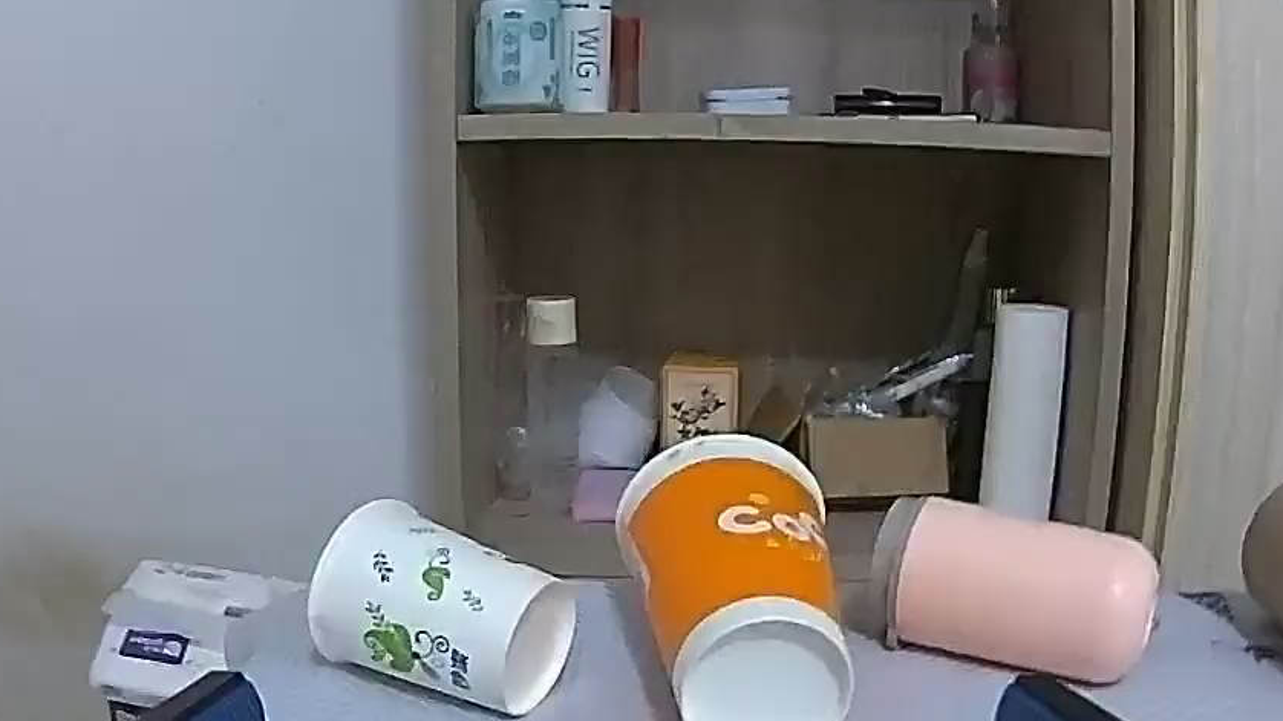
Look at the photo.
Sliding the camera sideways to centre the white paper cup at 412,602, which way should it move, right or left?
left
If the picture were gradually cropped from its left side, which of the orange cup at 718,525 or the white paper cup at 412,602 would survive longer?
the orange cup
